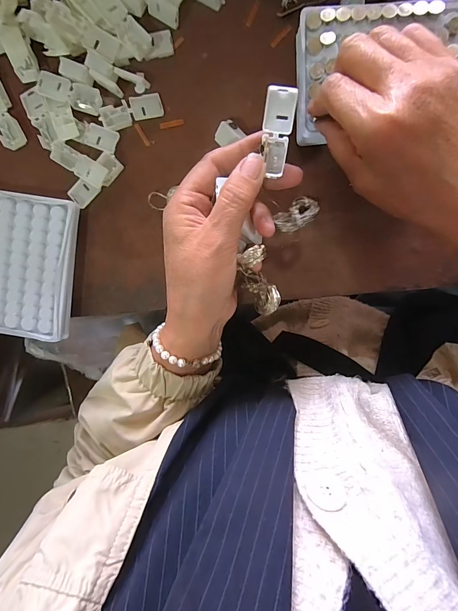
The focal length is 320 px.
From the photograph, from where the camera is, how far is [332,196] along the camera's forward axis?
0.965ft

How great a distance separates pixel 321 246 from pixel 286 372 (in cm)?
14.9

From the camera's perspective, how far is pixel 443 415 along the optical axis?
0.211 metres

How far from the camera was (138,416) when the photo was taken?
0.881 feet

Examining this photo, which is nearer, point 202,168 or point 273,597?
point 273,597

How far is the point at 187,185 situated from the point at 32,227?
0.542 ft

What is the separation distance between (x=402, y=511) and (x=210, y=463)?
119 millimetres

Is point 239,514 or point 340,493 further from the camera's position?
point 340,493

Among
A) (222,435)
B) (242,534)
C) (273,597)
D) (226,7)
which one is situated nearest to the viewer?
(273,597)

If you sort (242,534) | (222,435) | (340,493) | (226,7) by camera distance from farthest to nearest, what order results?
(226,7) → (222,435) → (340,493) → (242,534)

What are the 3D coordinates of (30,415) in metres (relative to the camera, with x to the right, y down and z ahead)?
(-0.552, 0.305, 0.892)

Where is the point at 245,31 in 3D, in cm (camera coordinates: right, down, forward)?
(1.5, -24.0, 28.1)

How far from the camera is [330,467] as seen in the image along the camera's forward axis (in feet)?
0.735

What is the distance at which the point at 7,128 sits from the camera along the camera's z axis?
11.67 inches

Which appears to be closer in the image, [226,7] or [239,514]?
[239,514]

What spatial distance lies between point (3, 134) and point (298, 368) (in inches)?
14.75

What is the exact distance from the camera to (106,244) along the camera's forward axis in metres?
0.311

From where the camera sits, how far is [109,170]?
29.3cm

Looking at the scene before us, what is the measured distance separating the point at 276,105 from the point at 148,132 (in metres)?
0.137

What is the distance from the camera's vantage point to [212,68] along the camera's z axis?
0.943 feet

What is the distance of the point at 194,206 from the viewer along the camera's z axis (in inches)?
9.00

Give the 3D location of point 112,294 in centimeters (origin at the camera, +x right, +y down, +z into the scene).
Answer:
(-11.5, -1.1, 31.5)

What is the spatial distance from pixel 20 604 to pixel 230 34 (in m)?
0.426
